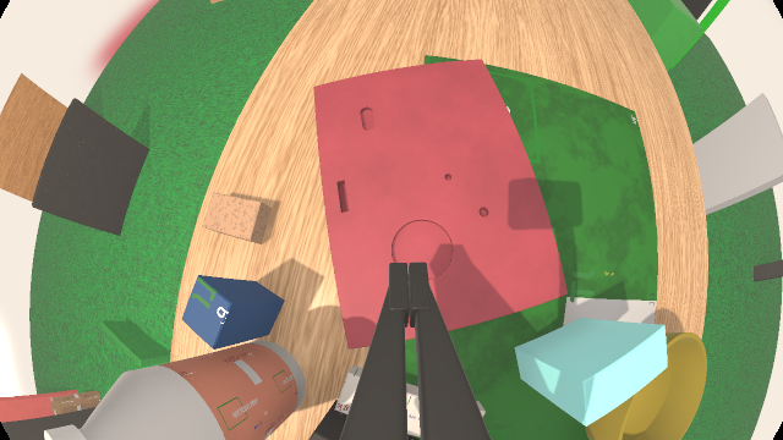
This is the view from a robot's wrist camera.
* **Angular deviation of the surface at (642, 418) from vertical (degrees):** 90
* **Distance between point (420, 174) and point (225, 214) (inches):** 5.8
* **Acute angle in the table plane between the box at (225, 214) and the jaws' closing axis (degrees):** 12
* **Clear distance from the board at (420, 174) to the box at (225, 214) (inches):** 1.8
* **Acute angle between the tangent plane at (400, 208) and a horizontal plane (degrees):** 0
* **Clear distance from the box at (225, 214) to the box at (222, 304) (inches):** 1.1
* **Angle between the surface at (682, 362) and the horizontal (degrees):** 86
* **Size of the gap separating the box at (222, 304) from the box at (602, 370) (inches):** 6.4
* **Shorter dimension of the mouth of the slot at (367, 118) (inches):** 0.4
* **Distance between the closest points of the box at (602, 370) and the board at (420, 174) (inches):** 0.9
